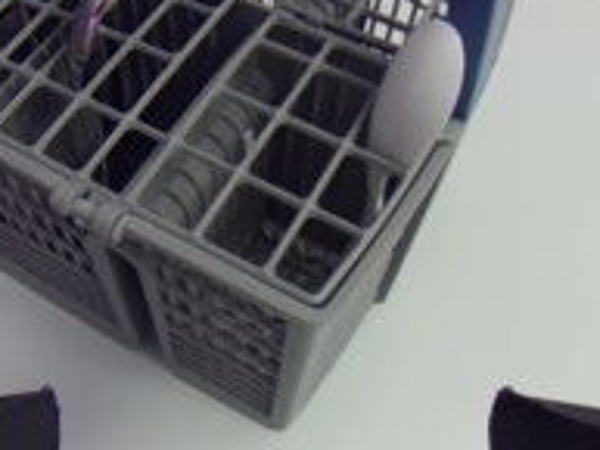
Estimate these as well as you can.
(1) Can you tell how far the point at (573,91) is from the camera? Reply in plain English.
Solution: In this image, the depth of the point at (573,91) is roughly 0.341 m.
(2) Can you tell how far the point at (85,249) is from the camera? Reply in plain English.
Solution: In this image, the depth of the point at (85,249) is roughly 0.194 m.
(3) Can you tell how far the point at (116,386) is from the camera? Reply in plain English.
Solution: In this image, the depth of the point at (116,386) is roughly 0.250 m.
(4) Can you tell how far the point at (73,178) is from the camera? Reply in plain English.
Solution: In this image, the depth of the point at (73,178) is roughly 0.153 m.
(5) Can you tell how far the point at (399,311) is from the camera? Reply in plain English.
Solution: In this image, the depth of the point at (399,311) is roughly 0.274 m.
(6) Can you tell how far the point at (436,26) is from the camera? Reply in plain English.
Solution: In this image, the depth of the point at (436,26) is roughly 0.142 m.
